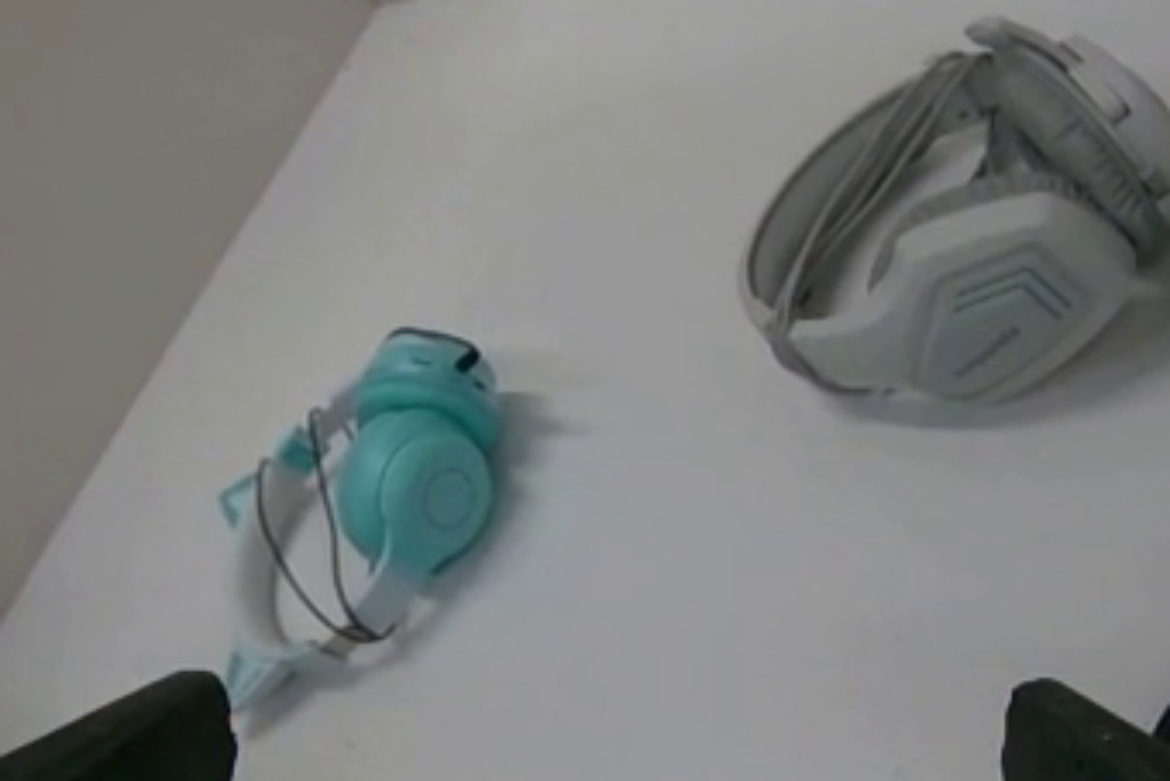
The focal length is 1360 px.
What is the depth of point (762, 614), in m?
0.626
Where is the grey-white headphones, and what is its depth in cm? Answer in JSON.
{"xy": [1003, 270], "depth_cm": 55.2}
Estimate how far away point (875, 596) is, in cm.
60.1
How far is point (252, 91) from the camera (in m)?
1.072
